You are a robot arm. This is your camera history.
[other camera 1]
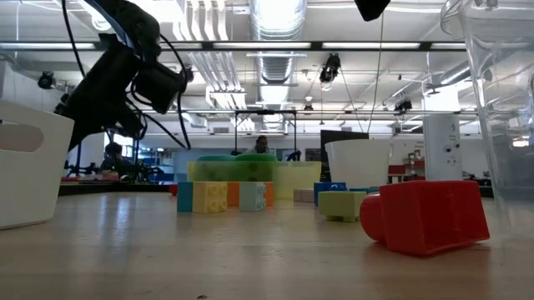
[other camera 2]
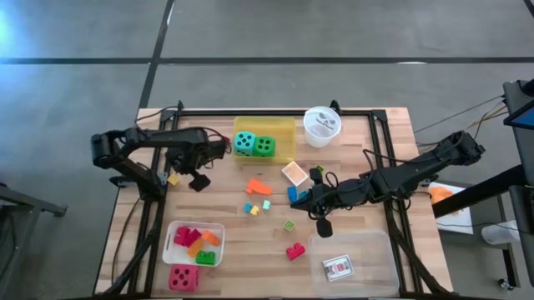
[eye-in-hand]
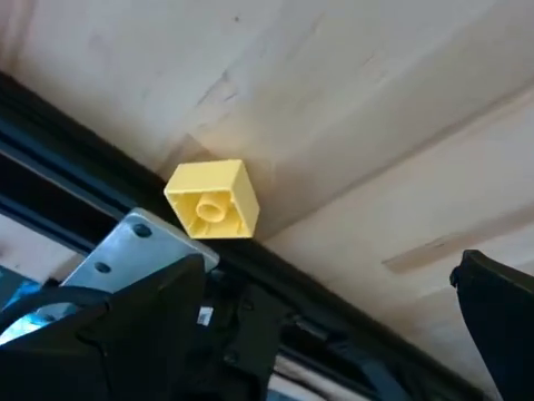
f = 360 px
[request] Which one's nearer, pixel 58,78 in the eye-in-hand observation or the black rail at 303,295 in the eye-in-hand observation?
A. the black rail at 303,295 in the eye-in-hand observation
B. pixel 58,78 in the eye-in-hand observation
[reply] B.
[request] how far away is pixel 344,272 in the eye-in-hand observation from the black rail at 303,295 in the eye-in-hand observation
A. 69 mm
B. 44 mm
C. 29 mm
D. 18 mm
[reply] C.
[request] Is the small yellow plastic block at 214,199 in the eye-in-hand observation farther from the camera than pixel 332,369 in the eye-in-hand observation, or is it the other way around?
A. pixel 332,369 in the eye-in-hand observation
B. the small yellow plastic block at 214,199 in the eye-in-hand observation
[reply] A.
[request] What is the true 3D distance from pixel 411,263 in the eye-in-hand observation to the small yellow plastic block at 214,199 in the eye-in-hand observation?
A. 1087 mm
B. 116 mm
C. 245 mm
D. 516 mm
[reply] B.
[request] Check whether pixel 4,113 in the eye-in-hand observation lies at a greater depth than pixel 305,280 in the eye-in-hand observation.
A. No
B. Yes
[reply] A.
